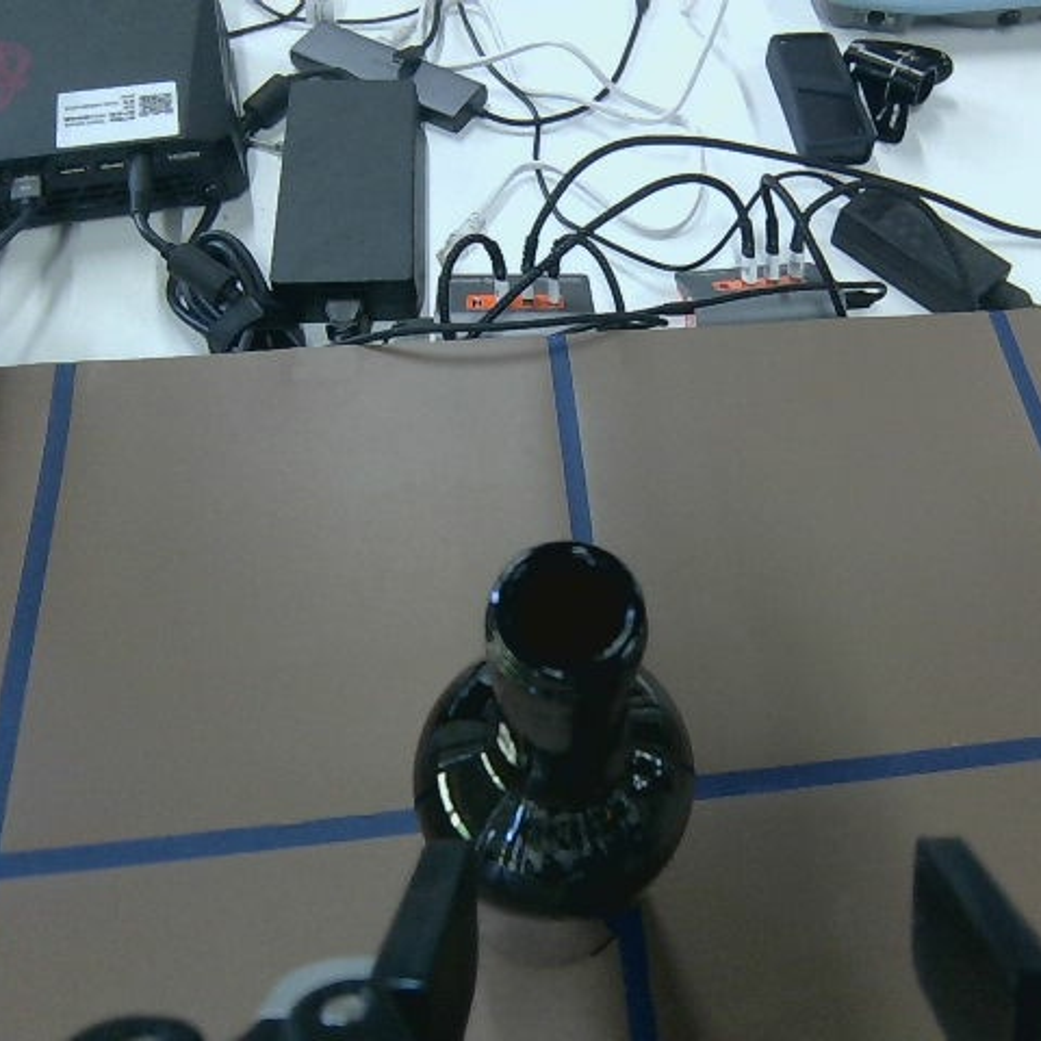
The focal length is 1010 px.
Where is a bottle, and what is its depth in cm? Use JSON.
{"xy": [551, 760], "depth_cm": 20.3}
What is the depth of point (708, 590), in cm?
45.6
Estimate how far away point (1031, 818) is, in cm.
41.3
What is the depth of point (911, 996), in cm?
37.7
